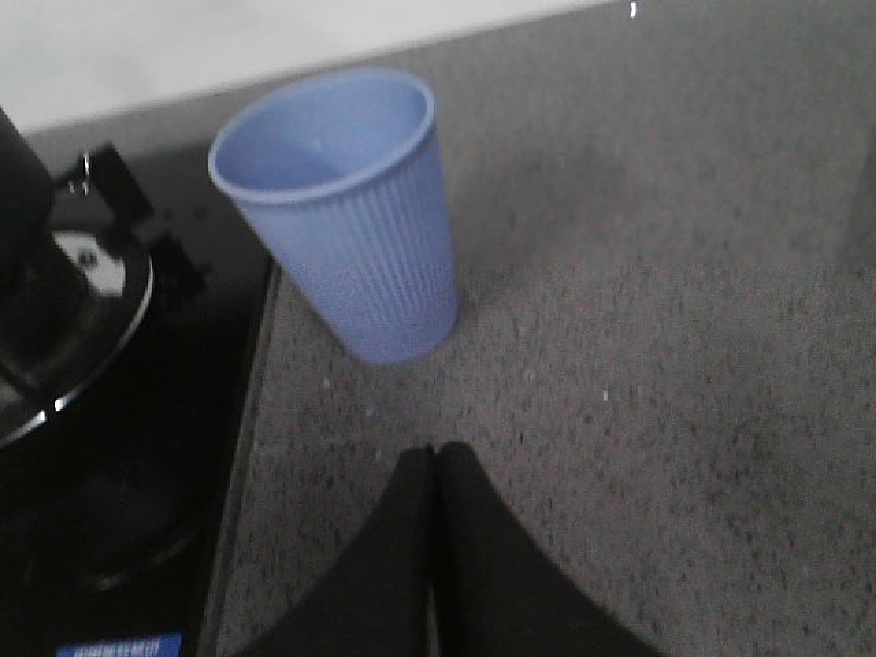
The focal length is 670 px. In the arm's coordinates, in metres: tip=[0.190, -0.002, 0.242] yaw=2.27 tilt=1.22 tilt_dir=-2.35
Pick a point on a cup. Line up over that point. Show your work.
Cup: pixel (349, 208)
Going straight down, the gripper lands: below the picture
Offset right in the picture ≈ -0.030 m
Offset up in the picture ≈ 0.114 m
Picture right, in the arm's axes = (cos(yaw), sin(yaw)) = (cos(2.27), sin(2.27)) = (-0.644, 0.765)
Picture up, in the arm's axes = (-sin(yaw), cos(yaw)) = (-0.765, -0.644)
Move = offset right × picture right + offset up × picture up = -0.030 × (-0.644, 0.765) + 0.114 × (-0.765, -0.644) = (-0.068, -0.096) m
Goal = tip + move = (0.190, -0.002) + (-0.068, -0.096) = (0.122, -0.098) m
Distance to move = √((-0.068)² + (-0.096)²) = 0.118 m
Lined up to begin with (within 0.02 m)? 0.118 ≥ 0.02, so no
